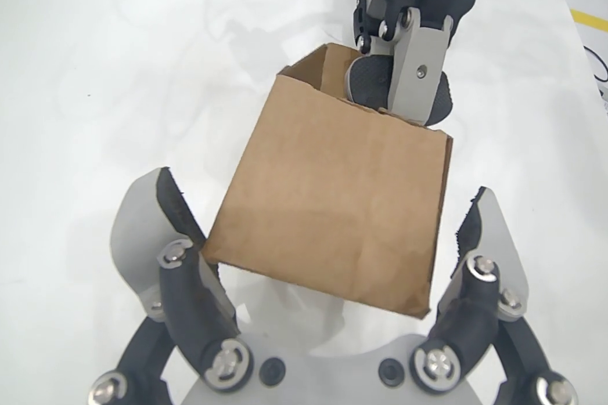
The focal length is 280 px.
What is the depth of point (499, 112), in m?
0.250
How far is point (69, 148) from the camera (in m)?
0.169
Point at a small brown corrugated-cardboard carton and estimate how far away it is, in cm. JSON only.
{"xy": [333, 202], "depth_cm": 10.6}
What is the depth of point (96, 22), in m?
0.205
